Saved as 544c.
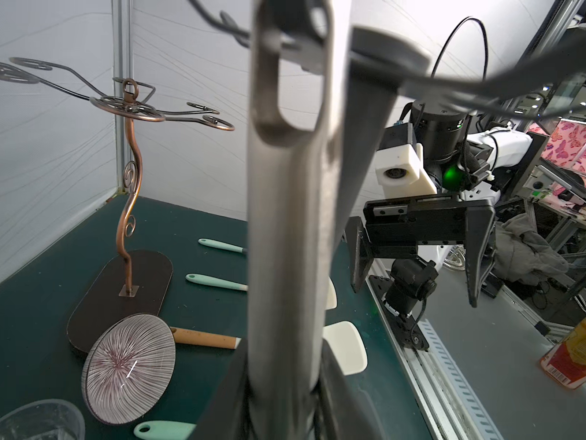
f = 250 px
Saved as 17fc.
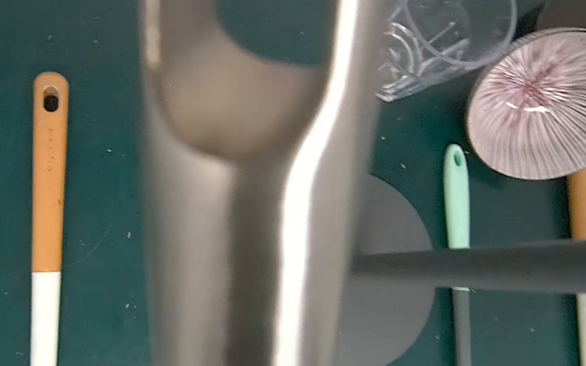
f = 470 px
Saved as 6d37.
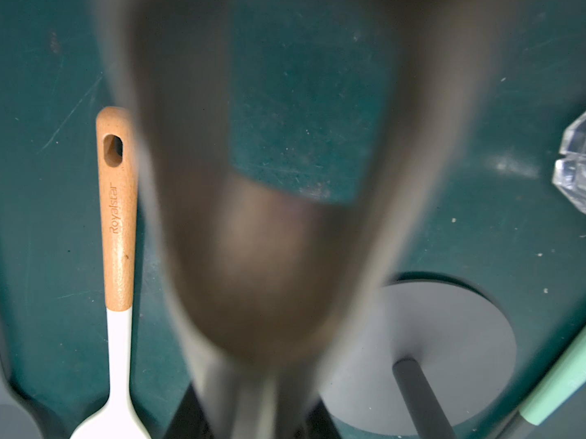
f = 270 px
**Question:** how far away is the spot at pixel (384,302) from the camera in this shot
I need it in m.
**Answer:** 0.193

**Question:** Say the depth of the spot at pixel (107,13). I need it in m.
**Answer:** 0.121

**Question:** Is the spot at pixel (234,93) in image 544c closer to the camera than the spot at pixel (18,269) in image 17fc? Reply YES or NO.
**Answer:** NO.

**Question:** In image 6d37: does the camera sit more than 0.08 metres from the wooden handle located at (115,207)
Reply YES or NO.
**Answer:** YES.

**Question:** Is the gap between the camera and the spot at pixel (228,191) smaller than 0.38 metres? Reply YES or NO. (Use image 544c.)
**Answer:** NO.

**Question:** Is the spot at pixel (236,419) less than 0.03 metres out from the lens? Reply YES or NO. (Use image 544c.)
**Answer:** NO.

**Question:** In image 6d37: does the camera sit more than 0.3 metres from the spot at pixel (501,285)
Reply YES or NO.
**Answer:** NO.

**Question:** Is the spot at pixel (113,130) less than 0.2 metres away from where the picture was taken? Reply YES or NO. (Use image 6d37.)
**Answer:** YES.

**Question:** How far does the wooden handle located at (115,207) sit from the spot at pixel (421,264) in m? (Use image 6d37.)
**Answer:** 0.187

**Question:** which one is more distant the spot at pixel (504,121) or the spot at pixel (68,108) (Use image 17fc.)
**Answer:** spot at pixel (504,121)

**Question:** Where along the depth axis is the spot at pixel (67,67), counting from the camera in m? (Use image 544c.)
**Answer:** 0.431

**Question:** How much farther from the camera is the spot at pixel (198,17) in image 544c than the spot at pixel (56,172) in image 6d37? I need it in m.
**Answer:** 0.410

